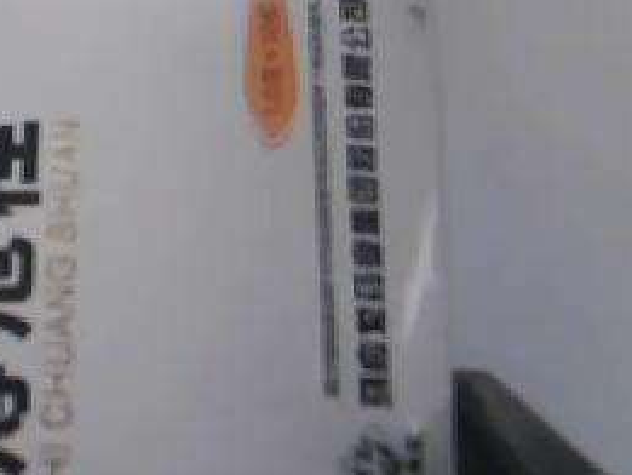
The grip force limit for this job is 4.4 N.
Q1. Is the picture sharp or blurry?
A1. Blurry and low in detail.

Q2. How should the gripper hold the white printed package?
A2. Gently, without crushing it.

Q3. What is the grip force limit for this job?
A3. The grip force limit is 4.4 N.

Q4. Please verify whether the lens is less than 0.2 m from the point at (165, 338). Answer yes or no.
A4. Yes.

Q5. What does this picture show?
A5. It shows a close-up of a white package with sideways black Chinese characters, pale orange lettering and an orange mark, next to a plain pale surface with a dark object at the lower right.

Q6. Let me check the distance from the spot at pixel (192, 102) to the point at (165, 338). Tell me briefly.
A6. Roughly 0.021 m.

